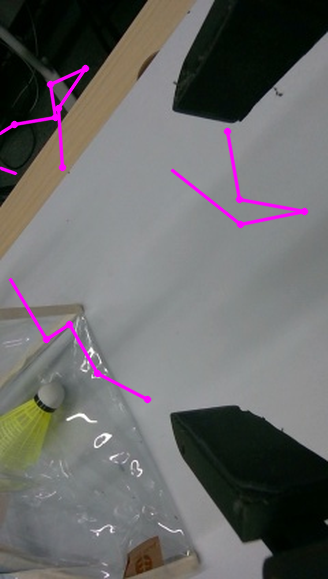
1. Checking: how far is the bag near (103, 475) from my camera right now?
Along the camera's viewing axis, the bag near (103, 475) is 0.284 m out.
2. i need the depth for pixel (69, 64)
Pixel (69, 64) lies at roughly 1.314 m from the camera.
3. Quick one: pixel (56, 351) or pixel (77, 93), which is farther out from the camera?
Ranking pixel (77, 93) and pixel (56, 351) by depth, the farther comes out as pixel (77, 93).
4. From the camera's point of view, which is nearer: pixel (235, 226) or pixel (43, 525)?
Of pixel (235, 226) and pixel (43, 525), the shallower in depth is pixel (235, 226).
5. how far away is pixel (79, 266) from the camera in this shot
The distance from the camera to pixel (79, 266) is 0.324 m.
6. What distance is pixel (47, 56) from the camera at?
The camera sees pixel (47, 56) at a depth of 1.388 m.
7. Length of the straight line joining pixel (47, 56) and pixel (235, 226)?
The real-world distance between pixel (47, 56) and pixel (235, 226) is approximately 1.666 m.
